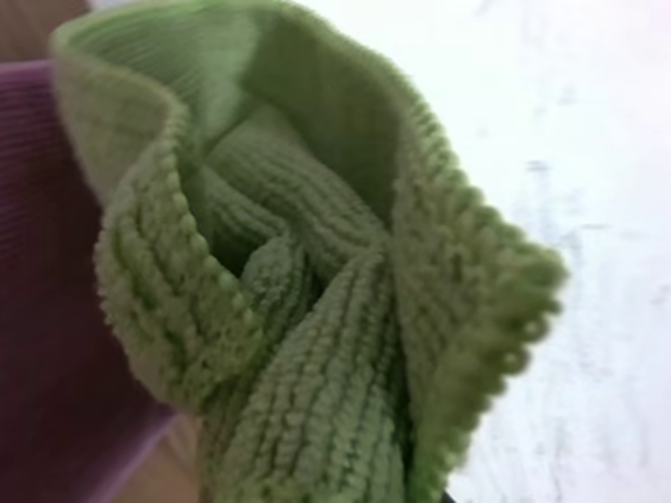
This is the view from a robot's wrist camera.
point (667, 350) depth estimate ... 8.3in.
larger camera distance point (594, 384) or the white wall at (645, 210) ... Point (594, 384).
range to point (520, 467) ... 10.9in.
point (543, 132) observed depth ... 7.0in.
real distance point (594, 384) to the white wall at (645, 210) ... 3.8in.
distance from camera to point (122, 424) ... 6.1in.
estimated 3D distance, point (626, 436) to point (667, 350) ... 2.5in.
